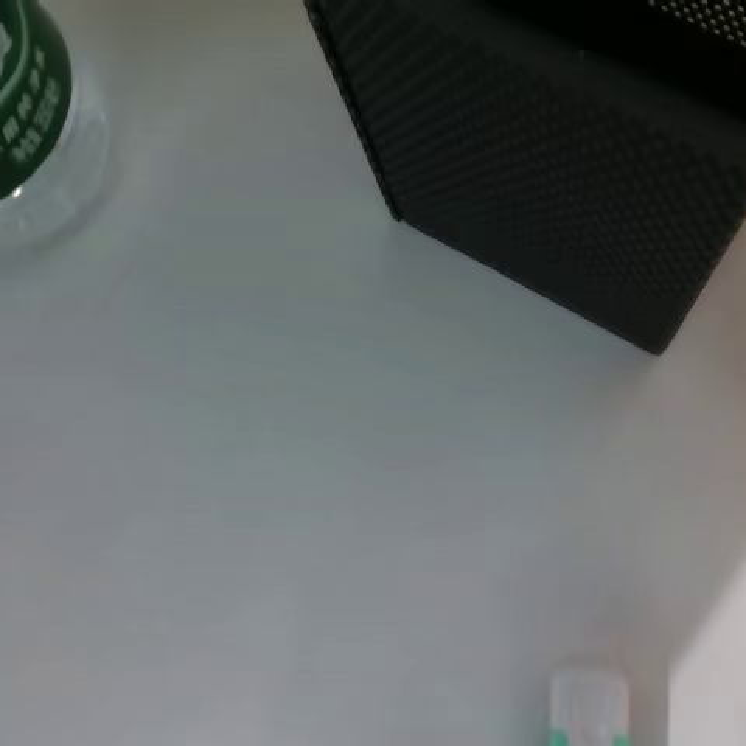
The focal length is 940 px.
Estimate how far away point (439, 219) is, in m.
0.20
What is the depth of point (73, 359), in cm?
22.9
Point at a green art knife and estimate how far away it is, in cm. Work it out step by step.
Position in the image: (589, 712)
Edges: (547, 704), (630, 704)
Size in pixels = 630 - 547 = 83 px
Physical size ≈ 1.7 cm
Depth = focal length * physical size / size in pixels = 940 * 1.7 / 83 = 19.3 cm
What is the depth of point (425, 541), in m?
0.21
